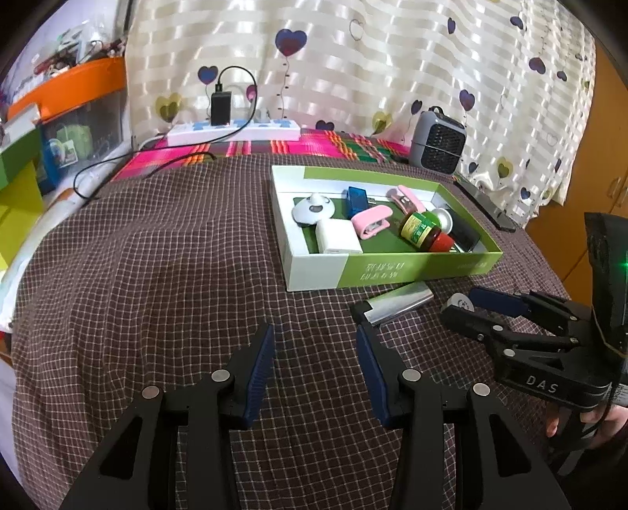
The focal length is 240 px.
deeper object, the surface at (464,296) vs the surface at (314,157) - the surface at (314,157)
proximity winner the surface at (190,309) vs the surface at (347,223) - the surface at (190,309)
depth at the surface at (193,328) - 143mm
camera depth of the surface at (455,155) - 387mm
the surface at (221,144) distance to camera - 366mm
